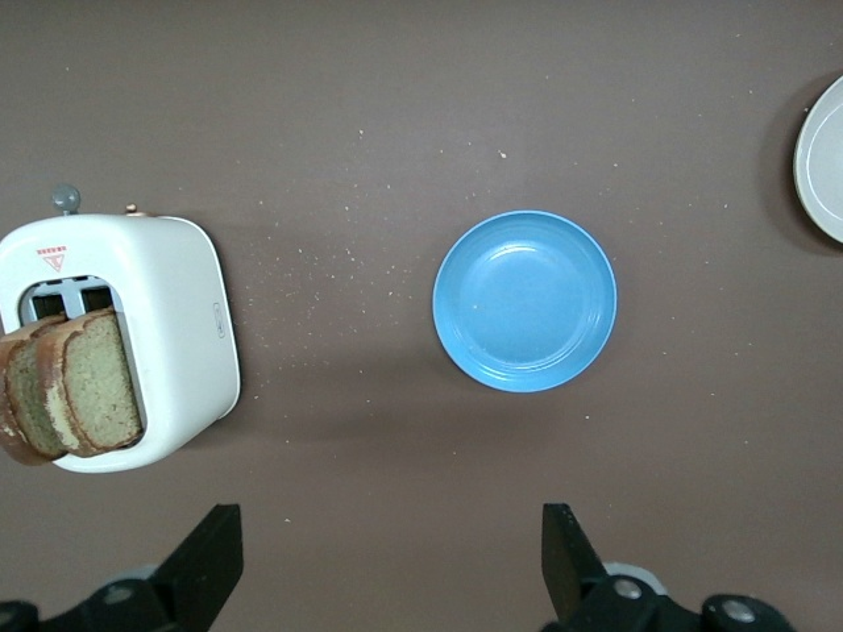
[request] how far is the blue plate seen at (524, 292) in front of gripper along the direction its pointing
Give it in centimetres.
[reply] approx. 40.9 centimetres
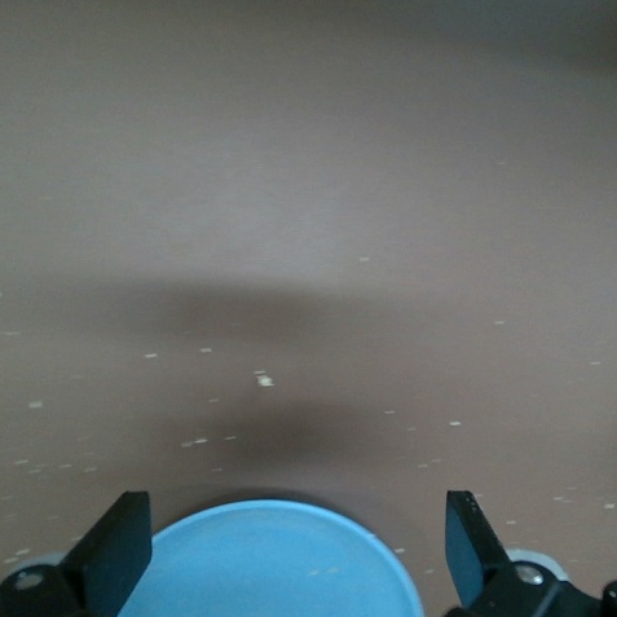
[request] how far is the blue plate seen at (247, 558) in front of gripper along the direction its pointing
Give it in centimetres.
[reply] approx. 12.6 centimetres
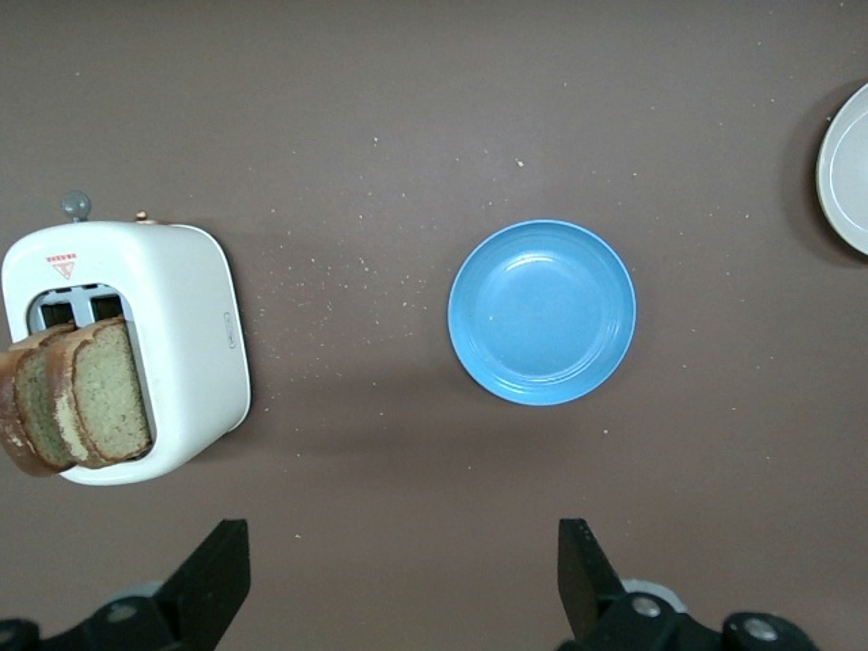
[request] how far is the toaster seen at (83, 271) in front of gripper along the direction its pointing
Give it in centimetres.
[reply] approx. 25.9 centimetres
